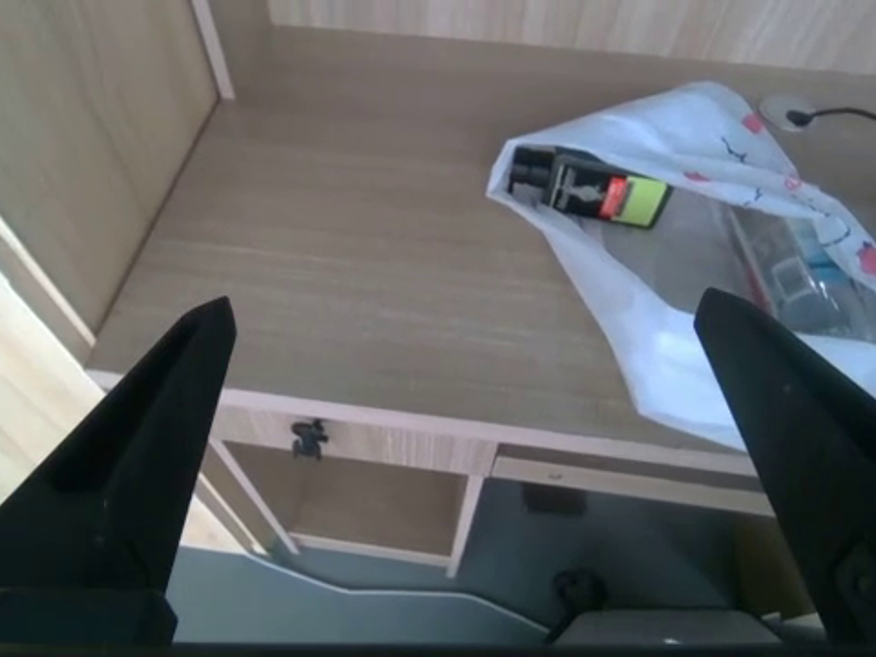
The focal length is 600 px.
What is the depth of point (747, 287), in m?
0.469
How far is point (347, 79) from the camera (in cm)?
61.1
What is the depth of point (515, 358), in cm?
43.1
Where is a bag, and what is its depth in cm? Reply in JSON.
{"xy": [699, 238], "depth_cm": 48.6}
